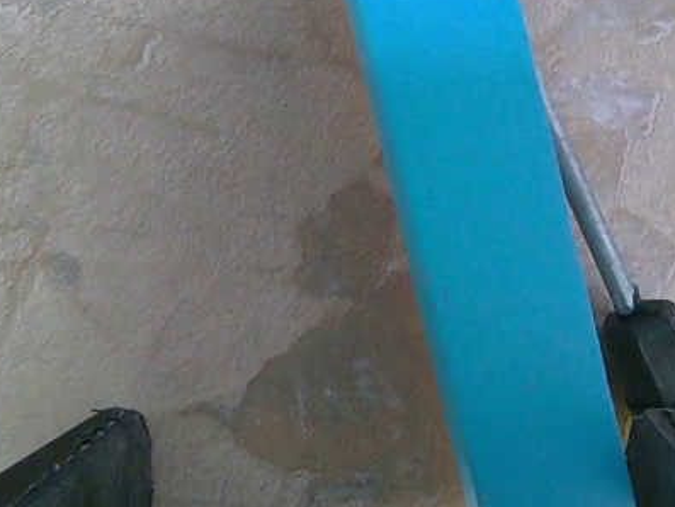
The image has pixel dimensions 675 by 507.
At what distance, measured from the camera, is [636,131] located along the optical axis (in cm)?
11.3

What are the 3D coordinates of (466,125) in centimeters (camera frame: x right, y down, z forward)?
(1.7, -1.7, 8.4)

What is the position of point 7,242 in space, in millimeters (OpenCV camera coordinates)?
(-47, -2, 98)

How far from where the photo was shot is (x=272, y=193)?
0.339 ft

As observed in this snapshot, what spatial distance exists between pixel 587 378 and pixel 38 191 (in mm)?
80

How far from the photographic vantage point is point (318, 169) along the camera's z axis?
104 millimetres

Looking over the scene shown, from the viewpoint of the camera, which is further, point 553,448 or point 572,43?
point 572,43

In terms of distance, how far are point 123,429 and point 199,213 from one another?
3.2 centimetres

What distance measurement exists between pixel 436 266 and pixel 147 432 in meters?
0.049

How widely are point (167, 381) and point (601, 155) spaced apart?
0.264 ft

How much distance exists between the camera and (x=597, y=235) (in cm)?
10.7

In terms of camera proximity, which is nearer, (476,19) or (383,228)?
(476,19)

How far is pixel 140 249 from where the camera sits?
10.1 centimetres

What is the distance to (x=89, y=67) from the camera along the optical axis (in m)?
0.098

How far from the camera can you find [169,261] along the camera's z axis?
10.1 cm

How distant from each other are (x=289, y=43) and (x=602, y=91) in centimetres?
5.5

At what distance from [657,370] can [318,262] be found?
0.182ft

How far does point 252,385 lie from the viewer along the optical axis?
0.105 m

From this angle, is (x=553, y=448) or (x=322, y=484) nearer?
(x=553, y=448)

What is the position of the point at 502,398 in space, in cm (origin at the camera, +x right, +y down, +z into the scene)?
(2.1, 1.9, 8.5)

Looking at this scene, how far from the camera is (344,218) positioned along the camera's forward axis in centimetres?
10.5
